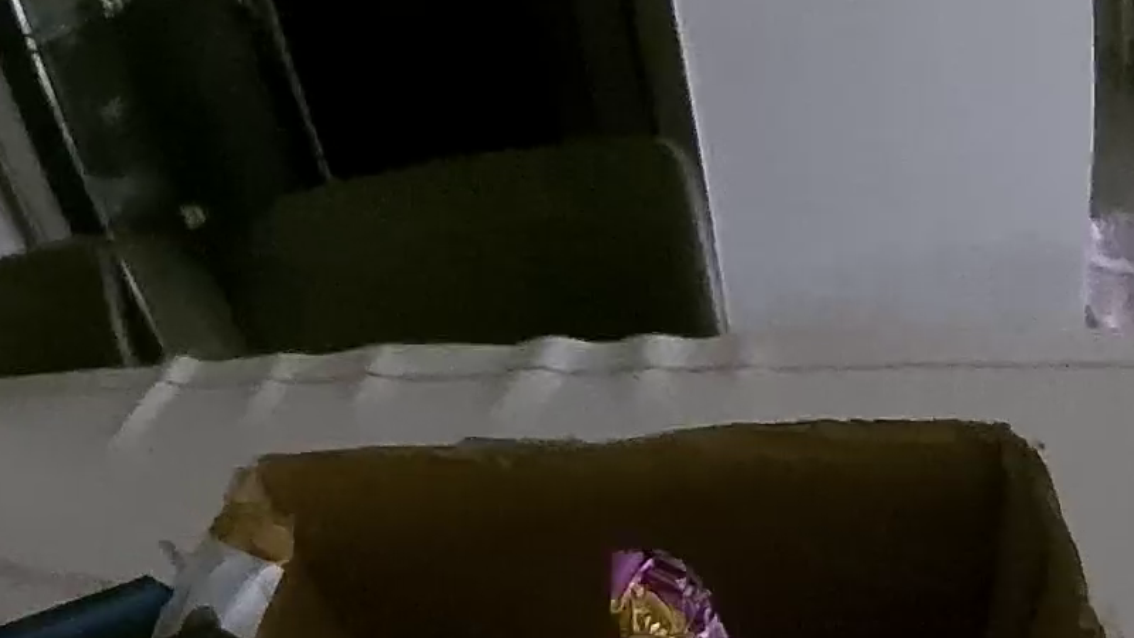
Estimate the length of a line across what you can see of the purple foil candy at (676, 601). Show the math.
Real size ≈ 1.5 cm
Edges: (611, 601), (712, 601)
Size in the image = 712 − 611 = 101 px
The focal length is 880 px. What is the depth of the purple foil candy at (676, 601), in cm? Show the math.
Distance = focal length × real size / size in the image = 880 × 1.5 / 101 = 13.1 cm
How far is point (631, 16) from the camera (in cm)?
116.7
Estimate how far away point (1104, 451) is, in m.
0.390
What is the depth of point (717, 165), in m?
1.241
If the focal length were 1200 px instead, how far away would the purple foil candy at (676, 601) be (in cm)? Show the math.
Distance = focal length × real size / size in the image = 1200 × 1.5 / 101 = 17.8 cm
